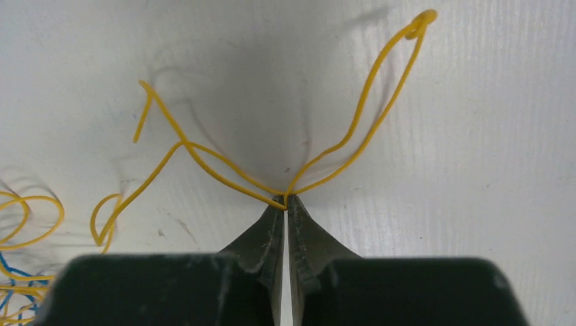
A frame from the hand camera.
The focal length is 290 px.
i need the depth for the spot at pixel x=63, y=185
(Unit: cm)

It's 16.0 centimetres away.

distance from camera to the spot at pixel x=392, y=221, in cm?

Looks like 15.4 centimetres.

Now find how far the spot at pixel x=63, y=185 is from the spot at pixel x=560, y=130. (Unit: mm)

Roughly 247 millimetres.

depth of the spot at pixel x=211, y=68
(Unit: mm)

Depth: 128 millimetres.

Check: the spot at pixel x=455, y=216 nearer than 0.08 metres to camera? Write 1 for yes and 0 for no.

0

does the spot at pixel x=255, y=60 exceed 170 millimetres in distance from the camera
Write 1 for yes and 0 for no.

0

